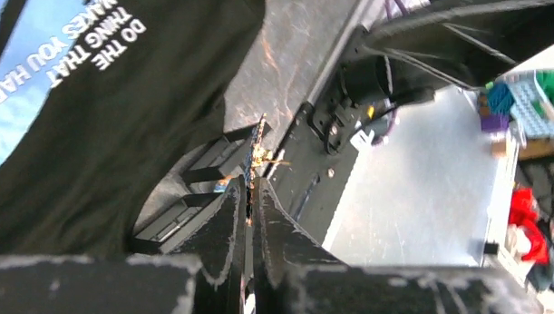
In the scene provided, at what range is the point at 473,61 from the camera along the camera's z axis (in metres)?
0.202

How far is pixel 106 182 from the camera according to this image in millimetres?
316

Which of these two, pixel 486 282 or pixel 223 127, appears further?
pixel 223 127

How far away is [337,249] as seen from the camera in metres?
0.504

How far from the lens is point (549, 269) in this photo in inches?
45.63

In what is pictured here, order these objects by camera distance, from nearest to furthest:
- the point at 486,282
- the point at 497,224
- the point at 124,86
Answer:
the point at 486,282, the point at 124,86, the point at 497,224

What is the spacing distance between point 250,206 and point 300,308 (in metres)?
0.082

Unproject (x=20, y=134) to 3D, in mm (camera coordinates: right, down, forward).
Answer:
(-192, -17, 281)

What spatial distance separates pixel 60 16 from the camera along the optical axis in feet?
1.005

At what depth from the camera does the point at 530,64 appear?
0.480m

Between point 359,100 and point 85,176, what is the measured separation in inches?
13.98

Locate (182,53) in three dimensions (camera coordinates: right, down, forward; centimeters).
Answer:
(-9.2, -10.1, 37.3)

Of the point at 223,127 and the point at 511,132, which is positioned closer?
the point at 223,127

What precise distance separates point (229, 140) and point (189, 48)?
0.099 metres

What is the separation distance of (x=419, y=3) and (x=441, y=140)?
25.6 centimetres

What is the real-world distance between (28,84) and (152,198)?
13.6 centimetres

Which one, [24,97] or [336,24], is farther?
[336,24]

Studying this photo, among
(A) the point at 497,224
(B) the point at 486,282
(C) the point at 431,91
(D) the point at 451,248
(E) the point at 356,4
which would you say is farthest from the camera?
(A) the point at 497,224

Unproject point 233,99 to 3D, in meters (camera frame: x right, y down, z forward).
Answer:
(-0.048, -0.063, 0.421)

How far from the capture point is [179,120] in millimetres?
362

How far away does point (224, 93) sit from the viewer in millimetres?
400

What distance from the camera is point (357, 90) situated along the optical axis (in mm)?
515

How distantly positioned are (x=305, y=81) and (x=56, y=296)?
1.583ft
